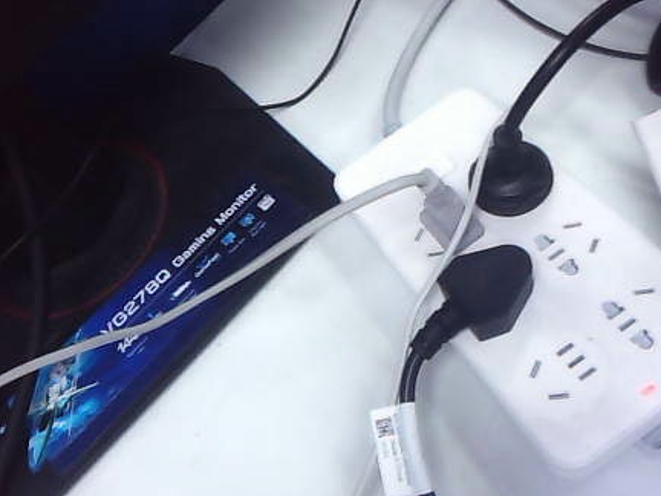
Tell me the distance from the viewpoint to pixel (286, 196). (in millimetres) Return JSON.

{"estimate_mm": 383}

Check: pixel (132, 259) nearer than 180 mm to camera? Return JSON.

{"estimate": false}

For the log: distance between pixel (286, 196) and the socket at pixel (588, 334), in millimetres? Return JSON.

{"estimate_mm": 178}

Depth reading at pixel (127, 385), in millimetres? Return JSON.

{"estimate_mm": 354}

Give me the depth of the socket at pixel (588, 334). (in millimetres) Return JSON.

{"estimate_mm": 278}

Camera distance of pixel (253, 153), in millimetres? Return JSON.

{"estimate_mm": 405}

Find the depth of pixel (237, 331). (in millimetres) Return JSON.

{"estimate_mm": 363}

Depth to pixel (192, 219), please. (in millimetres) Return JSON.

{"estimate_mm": 391}

